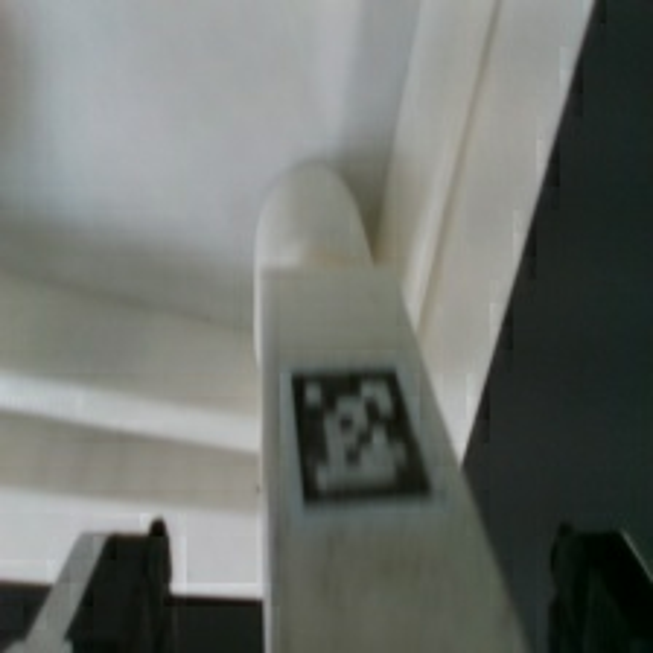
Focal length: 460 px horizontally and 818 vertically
pixel (x=188, y=205) camera distance - 0.132 m
camera depth of pixel (x=619, y=322) - 0.169 m
farther of pixel (x=214, y=112) and pixel (x=634, y=138) - pixel (x=634, y=138)
